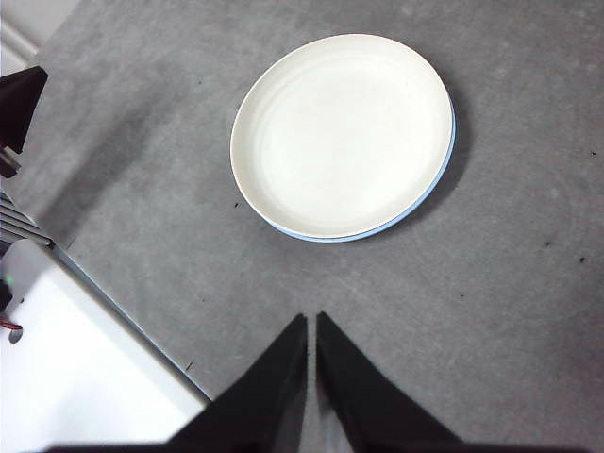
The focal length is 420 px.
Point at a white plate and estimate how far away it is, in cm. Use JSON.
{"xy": [343, 133], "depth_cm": 40.8}
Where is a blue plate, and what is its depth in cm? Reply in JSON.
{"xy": [377, 160], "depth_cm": 38.3}
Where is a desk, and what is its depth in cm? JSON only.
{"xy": [490, 311], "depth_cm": 31.5}
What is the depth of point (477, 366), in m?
0.306
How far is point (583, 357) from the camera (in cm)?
28.6
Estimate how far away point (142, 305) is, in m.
0.423
